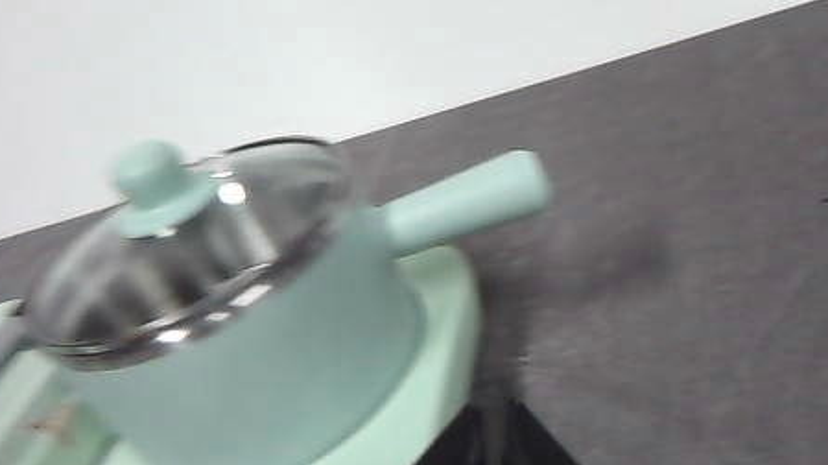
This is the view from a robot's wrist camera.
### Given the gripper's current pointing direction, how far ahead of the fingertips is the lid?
About 23.4 cm, forward only.

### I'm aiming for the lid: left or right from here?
Hmm, left.

